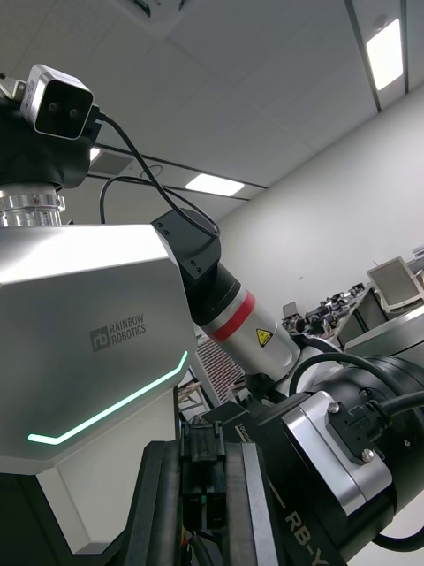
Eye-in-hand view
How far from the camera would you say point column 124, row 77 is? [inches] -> approx. 86.5 in
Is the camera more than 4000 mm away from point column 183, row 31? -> nope
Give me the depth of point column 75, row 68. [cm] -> approx. 198.8 cm
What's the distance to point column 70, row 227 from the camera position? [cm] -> approx. 28.2 cm
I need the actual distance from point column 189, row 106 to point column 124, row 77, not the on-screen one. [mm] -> approx. 665 mm
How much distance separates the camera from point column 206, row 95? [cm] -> approx. 270.6 cm
